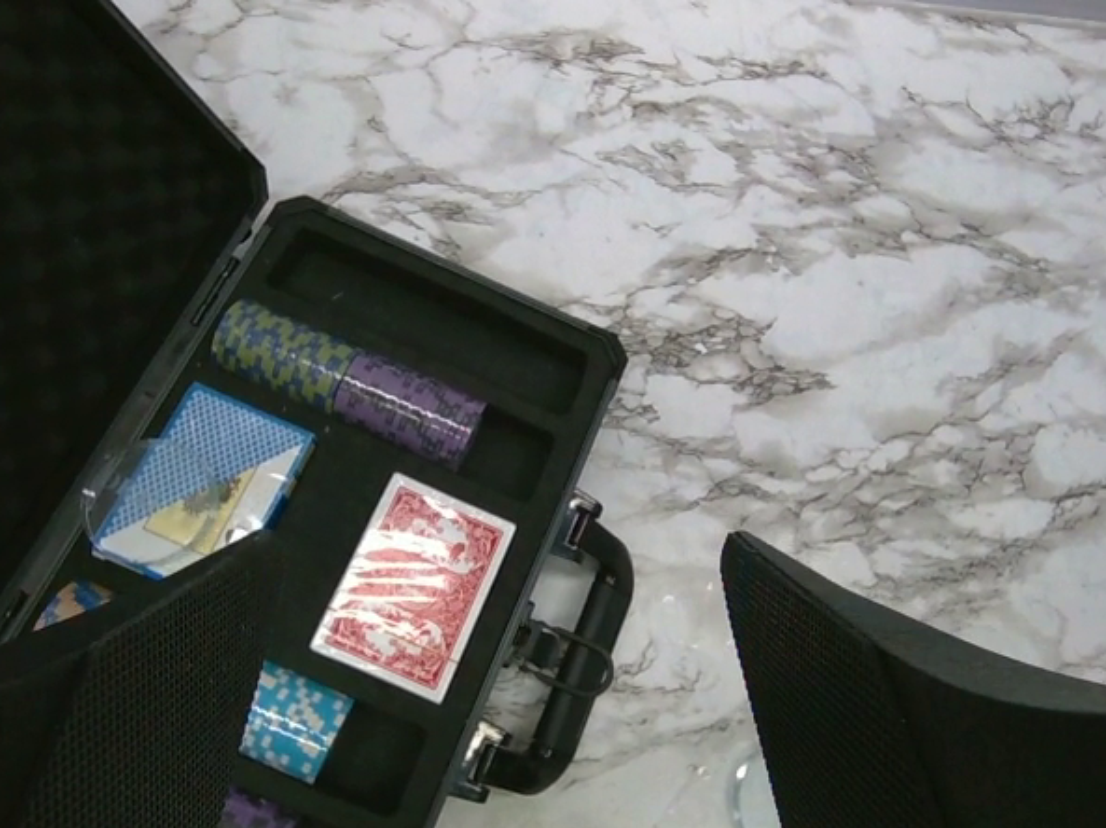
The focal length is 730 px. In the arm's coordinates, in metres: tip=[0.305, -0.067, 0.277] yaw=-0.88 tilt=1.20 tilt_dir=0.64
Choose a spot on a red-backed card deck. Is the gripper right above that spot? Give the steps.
Red-backed card deck: pixel (418, 579)
Where the gripper would land: (456, 634)
Offset right in the picture ≈ -0.018 m
Offset up in the picture ≈ 0.025 m
Picture right, in the arm's axes = (cos(yaw), sin(yaw)) = (cos(-0.88), sin(-0.88)) = (0.637, -0.771)
Picture up, in the arm's axes = (-sin(yaw), cos(yaw)) = (0.771, 0.637)
Move = offset right · picture right + offset up · picture up = -0.018 · (0.637, -0.771) + 0.025 · (0.771, 0.637) = (0.008, 0.030) m
New position = tip + move = (0.305, -0.067) + (0.008, 0.030) = (0.313, -0.037) m
Distance to move = √(0.008² + 0.030²) = 0.031 m
Lined up (within 0.02 m)? 0.031 ≥ 0.02, so no
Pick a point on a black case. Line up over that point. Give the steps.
Black case: pixel (99, 237)
Where the gripper would land: (456, 634)
Offset right in the picture ≈ -0.178 m
Offset up in the picture ≈ 0.179 m
Picture right, in the arm's axes = (cos(yaw), sin(yaw)) = (cos(-0.88), sin(-0.88)) = (0.637, -0.771)
Picture up, in the arm's axes = (-sin(yaw), cos(yaw)) = (0.771, 0.637)
Move = offset right · picture right + offset up · picture up = -0.178 · (0.637, -0.771) + 0.179 · (0.771, 0.637) = (0.025, 0.251) m
New position = tip + move = (0.305, -0.067) + (0.025, 0.251) = (0.330, 0.184) m
Distance to move = √(0.025² + 0.251²) = 0.252 m
Lined up already (within 0.02 m)? 0.252 ≥ 0.02, so no
